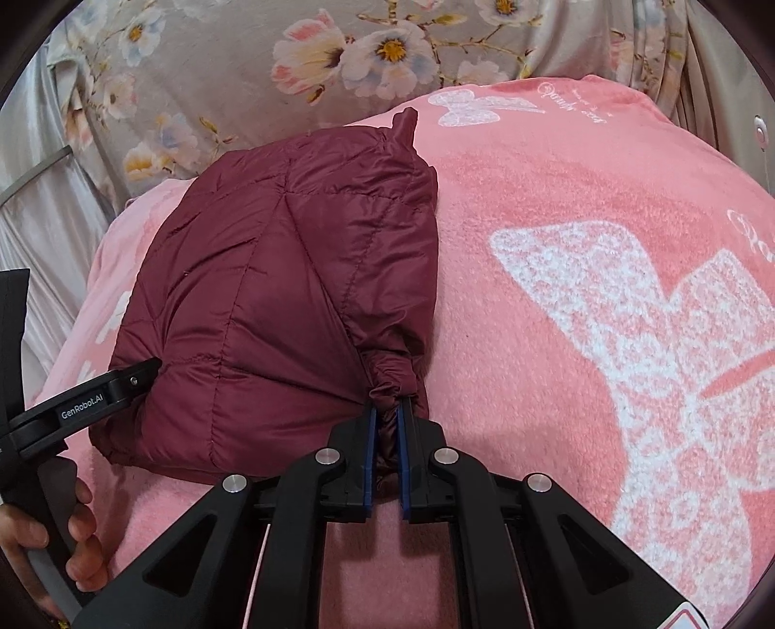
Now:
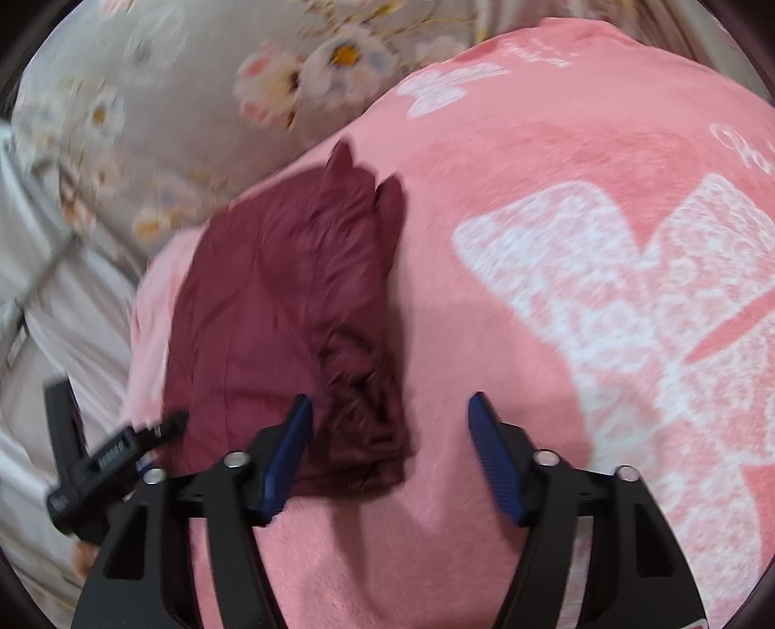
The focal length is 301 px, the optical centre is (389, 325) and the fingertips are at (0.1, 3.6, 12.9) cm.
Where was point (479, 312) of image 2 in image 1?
[518, 317]
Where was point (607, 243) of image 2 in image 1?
[639, 282]
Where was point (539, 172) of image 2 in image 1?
[578, 206]
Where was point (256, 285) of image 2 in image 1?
[282, 236]
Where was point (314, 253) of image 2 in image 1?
[371, 223]
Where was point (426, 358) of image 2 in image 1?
[457, 352]
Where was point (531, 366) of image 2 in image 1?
[572, 378]
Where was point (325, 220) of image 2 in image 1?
[389, 190]
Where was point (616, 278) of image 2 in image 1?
[647, 314]
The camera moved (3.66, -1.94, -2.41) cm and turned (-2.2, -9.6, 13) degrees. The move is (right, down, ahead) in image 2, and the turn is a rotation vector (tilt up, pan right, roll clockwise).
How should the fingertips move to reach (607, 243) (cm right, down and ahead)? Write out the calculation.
Match in image 1: (639, 282)
Lens distortion: too large to triangulate
Depth by eye ≈ 12.4 cm
Right of the camera ≈ 11.6 cm
Down from the camera ≈ -4.4 cm
From the fingertips = (right, down, depth) - fingertips = (11.6, -4.4, 12.4) - (0.1, 3.6, 12.9) = (11.5, -8.0, -0.5) cm
Is that point where the fingertips would close? no
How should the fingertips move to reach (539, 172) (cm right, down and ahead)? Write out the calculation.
Match in image 1: (578, 206)
Lens distortion: too large to triangulate
Depth by eye ≈ 17.9 cm
Right of the camera ≈ 11.0 cm
Down from the camera ≈ -11.1 cm
From the fingertips = (right, down, depth) - fingertips = (11.0, -11.1, 17.9) - (0.1, 3.6, 12.9) = (10.9, -14.7, 5.0) cm
Is that point where the fingertips would close? no
